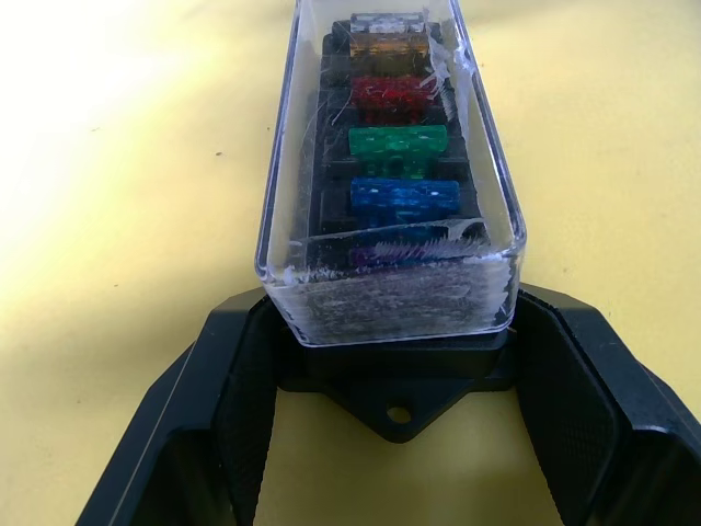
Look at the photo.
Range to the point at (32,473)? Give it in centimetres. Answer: 8.8cm
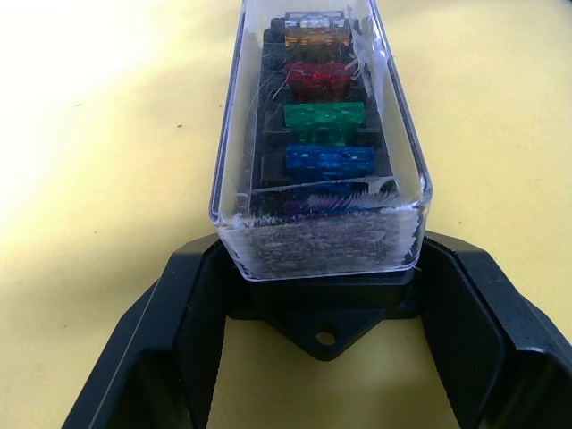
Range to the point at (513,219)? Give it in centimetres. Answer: 10.3cm
